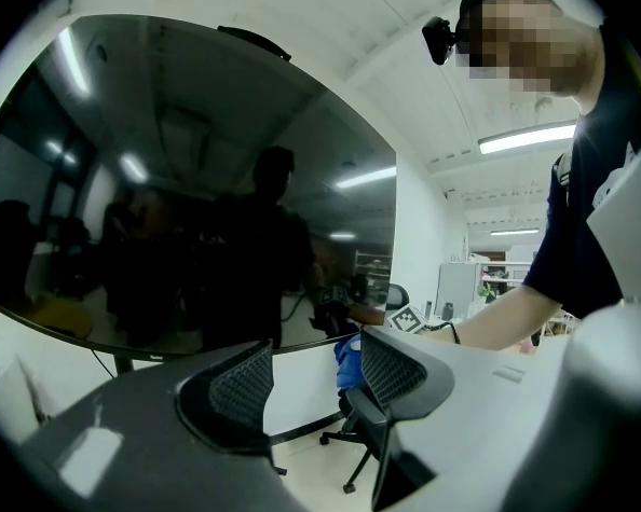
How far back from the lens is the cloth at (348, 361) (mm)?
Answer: 375 millimetres
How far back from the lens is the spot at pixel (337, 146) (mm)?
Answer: 384 millimetres
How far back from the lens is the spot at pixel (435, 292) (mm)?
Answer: 1999 millimetres
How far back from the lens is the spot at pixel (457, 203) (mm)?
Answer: 2382 millimetres
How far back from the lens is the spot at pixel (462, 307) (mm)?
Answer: 1690 millimetres
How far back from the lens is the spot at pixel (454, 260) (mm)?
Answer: 2251 millimetres
